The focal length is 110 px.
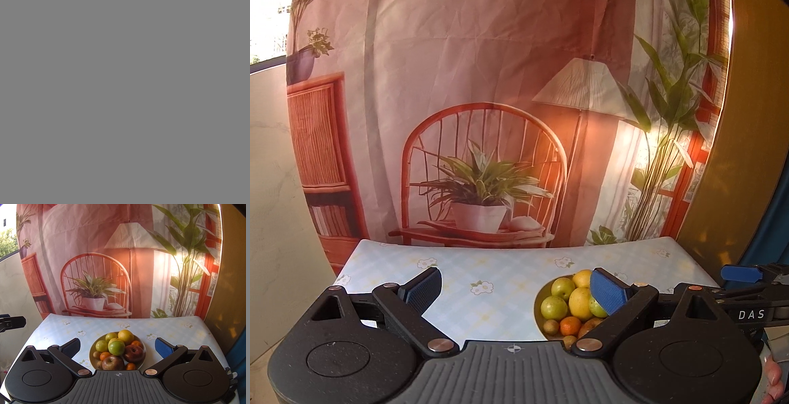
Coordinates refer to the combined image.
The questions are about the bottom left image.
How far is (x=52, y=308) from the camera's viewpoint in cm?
71.5

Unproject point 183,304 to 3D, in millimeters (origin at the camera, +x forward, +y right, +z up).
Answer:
(570, 364, 40)

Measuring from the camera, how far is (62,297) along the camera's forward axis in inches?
26.15

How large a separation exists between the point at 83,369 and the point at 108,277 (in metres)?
0.526

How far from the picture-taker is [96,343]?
0.389 metres

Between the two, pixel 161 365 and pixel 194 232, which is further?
pixel 194 232

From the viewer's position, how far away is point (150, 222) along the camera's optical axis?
363 mm

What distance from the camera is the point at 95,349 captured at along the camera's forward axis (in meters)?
0.393

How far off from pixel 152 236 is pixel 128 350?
459mm

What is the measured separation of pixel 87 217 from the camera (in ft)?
1.234

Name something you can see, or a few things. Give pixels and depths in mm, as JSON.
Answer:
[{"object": "shallow round yellow plate", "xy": [142, 361], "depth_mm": 330}, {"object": "floral-clothed counter", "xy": [177, 331], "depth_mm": 447}]

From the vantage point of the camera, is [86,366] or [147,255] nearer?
[86,366]

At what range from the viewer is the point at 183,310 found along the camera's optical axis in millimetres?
591

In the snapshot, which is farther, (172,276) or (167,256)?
(172,276)

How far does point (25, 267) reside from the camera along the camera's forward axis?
0.544 meters

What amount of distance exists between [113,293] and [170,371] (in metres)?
0.556

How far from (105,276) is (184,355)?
524mm

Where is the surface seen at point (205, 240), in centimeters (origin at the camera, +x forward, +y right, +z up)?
(34.8, 41.5, 33.6)
